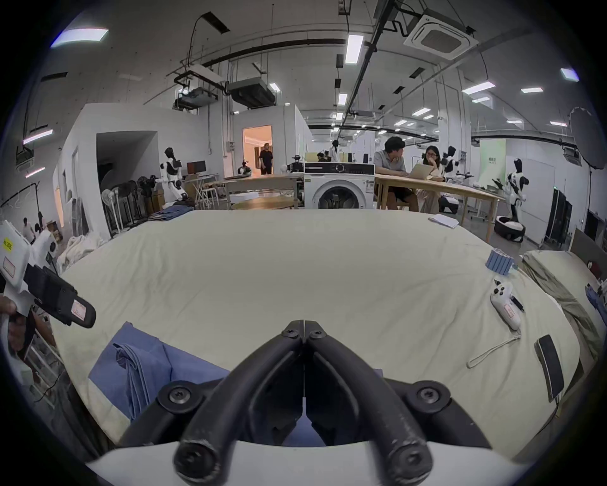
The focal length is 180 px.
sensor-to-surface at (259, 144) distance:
615cm
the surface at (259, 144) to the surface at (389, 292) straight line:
725cm
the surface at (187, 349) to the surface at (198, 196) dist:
489cm
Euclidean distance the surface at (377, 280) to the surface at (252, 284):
28cm
